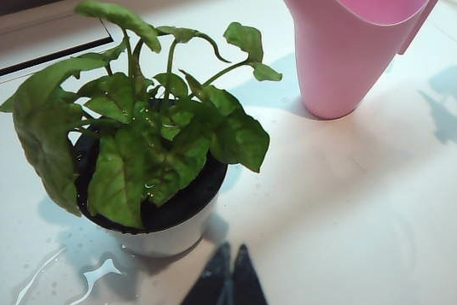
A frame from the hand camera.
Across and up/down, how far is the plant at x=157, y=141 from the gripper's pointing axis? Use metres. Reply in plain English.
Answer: The alignment correction needed for the plant at x=157, y=141 in gripper coordinates is 0.069 metres to the left and 0.069 metres down.
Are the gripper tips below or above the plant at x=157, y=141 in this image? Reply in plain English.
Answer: The gripper tips appear below the plant at x=157, y=141 in the image.
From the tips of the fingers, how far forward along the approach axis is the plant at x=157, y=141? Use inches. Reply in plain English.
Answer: The fingertips would draw even with the plant at x=157, y=141 after a forward move of 5.9 inches.
